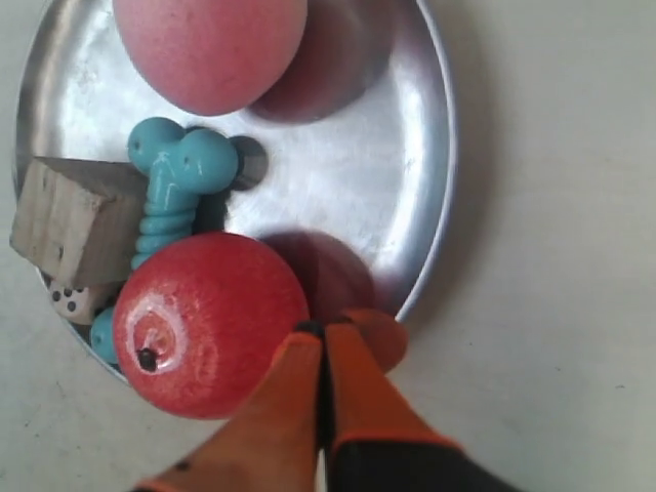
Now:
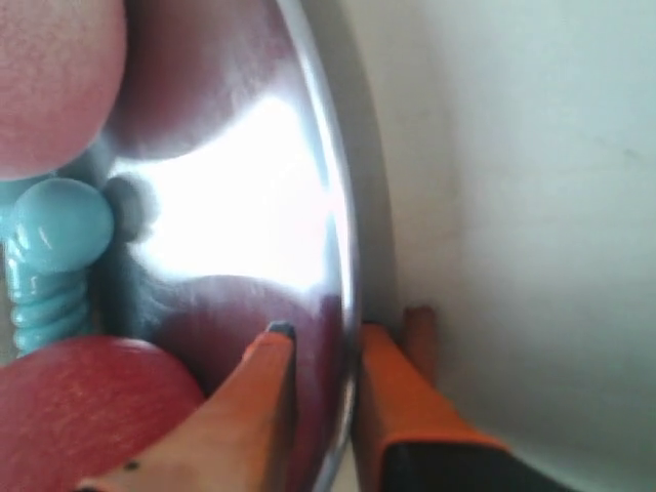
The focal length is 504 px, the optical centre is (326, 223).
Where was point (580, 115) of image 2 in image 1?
[591, 144]
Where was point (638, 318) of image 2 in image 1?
[603, 237]
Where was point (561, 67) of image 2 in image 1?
[585, 122]
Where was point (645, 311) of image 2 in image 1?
[607, 233]
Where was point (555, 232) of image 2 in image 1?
[571, 196]
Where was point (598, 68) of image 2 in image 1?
[601, 125]
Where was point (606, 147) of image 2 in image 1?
[600, 159]
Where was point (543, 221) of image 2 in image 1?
[566, 191]
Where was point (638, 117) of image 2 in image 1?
[615, 148]
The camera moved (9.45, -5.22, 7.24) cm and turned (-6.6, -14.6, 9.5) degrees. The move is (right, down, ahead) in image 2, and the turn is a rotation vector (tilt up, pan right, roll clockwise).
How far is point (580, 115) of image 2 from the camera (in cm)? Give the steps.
In image 1: (591, 144)
Lens distortion: small
Without the rotation = (591, 144) rotated by (6.6, 14.6, -9.5) degrees = (771, -4)
Parallax in x = 771 - 580 = 191 px
Pixels from centre = 771 - 326 = 445 px
Depth = (focal length * move right - pixels from centre * move ahead) / parallax = (504 * 9.45 - 445 * 7.24) / 191 = (4762.8 - 3221.8) / 191 = 1541 / 191 = 8.1 cm
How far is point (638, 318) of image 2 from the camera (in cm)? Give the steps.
In image 1: (603, 237)
Lens distortion: small
Without the rotation = (603, 237) rotated by (6.6, 14.6, -9.5) degrees = (799, 107)
Parallax in y = 107 - 318 = -211 px
Pixels from centre = 107 - 223 = -116 px
Depth = (focal length * move down - pixels from centre * move ahead) / parallax = (504 * (-5.22) - (-116) * 7.24) / (-211) = (-2630.88 - (-839.84)) / (-211) = -1791.04 / (-211) = 8.5 cm
